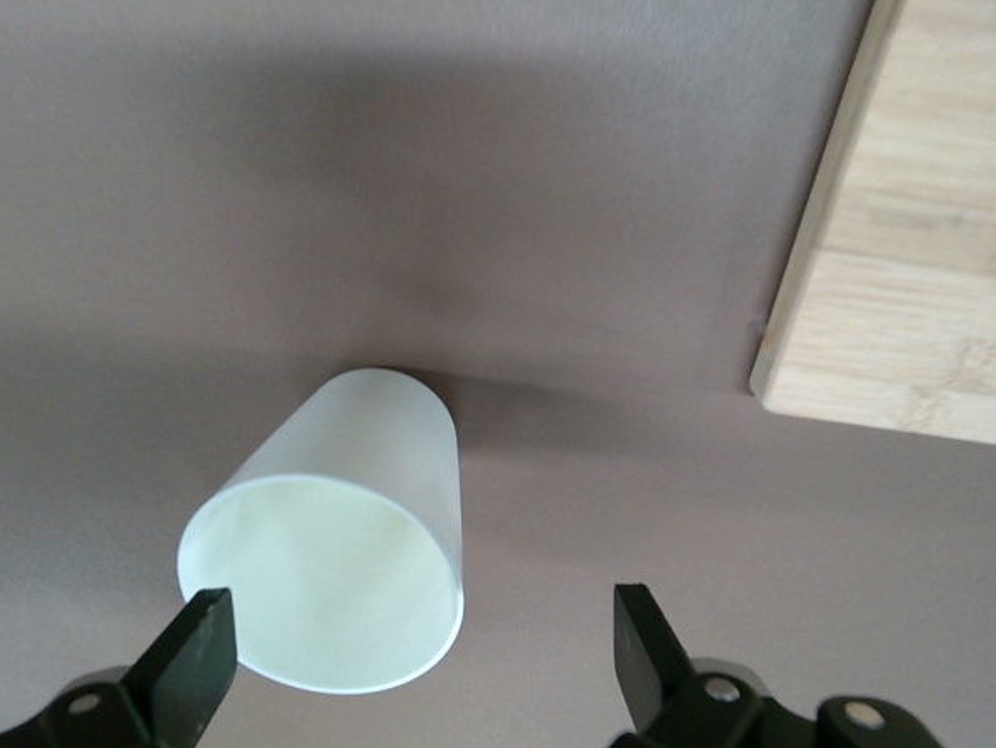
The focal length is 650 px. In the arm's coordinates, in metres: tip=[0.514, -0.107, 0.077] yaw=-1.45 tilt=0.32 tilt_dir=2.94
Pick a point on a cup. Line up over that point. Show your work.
Cup: at (380, 487)
Spot straight below the gripper: (456, 436)
Offset right in the picture ≈ -0.010 m
Offset up in the picture ≈ 0.031 m, ignoring height (the point only appears below the landing spot because of the viewpoint)
Picture right, in the arm's axes = (cos(yaw), sin(yaw)) = (cos(-1.45), sin(-1.45)) = (0.121, -0.993)
Picture up, in the arm's axes = (-sin(yaw), cos(yaw)) = (0.993, 0.121)
Move = offset right * picture right + offset up * picture up = -0.010 * (0.121, -0.993) + 0.031 * (0.993, 0.121) = (0.030, 0.014) m
Target = tip + move = (0.514, -0.107) + (0.030, 0.014) = (0.544, -0.093) m
Length of the move = sqrt(0.030^2 + 0.014^2) = 0.033 m
Lined up already (within 0.02 m)? 0.033 >= 0.02, so no
